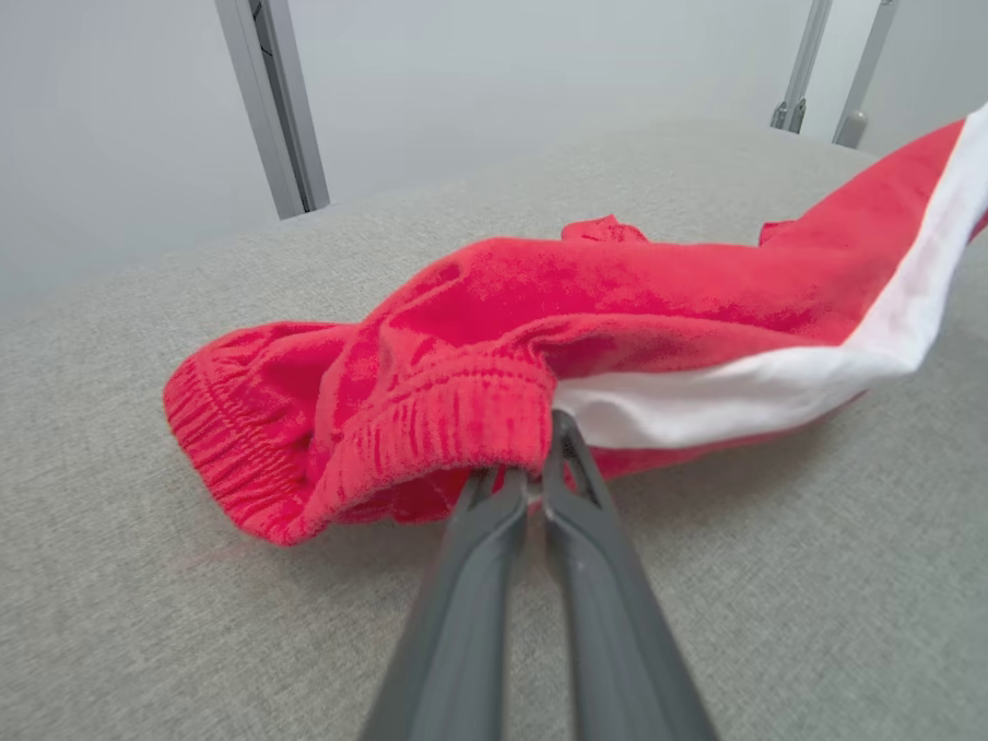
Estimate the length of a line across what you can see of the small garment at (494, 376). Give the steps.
True size: about 26.2 cm
Endpoints: (194, 464), (969, 239)
Size in the image = sqrt((969 - 194)^2 + (464 - 239)^2) = 807 px
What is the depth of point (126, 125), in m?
0.48
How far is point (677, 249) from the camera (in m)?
0.16
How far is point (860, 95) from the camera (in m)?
1.01
